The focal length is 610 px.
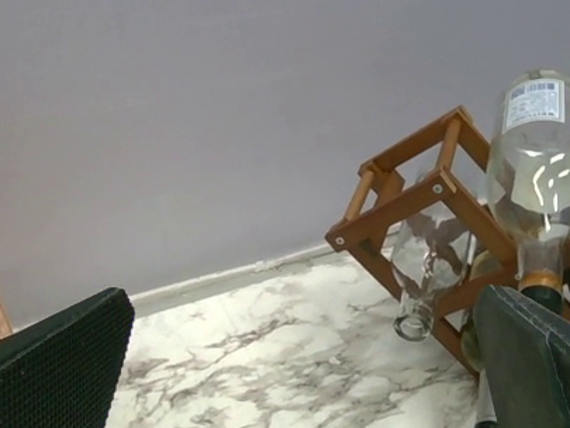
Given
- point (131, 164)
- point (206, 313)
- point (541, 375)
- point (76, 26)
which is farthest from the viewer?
point (206, 313)

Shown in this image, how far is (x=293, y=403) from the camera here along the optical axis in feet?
1.894

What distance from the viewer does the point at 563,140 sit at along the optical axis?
465mm

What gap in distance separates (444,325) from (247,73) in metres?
0.310

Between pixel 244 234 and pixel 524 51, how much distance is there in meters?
0.416

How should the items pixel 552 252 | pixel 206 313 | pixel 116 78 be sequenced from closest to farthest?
pixel 552 252 < pixel 116 78 < pixel 206 313

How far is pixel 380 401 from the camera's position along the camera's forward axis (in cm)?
57.5

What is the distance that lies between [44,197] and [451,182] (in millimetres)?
385

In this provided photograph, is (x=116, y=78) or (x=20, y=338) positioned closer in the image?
(x=20, y=338)

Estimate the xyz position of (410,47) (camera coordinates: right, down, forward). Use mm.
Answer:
(140, -185, 672)

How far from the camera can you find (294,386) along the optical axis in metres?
0.594

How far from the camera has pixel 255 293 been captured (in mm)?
705

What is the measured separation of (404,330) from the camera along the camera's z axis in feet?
1.558

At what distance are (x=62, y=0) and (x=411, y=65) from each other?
1.213 feet

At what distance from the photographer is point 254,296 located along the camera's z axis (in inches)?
27.53

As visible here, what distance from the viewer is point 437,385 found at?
0.590 meters

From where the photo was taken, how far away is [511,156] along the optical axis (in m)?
0.472

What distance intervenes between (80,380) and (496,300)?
89mm

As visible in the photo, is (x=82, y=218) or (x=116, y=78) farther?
(x=82, y=218)

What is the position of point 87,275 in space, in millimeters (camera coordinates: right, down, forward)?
(-212, 66, 675)

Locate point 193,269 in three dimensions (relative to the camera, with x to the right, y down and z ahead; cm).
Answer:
(-10.6, 6.6, 72.9)

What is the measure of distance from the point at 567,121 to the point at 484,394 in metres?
0.229
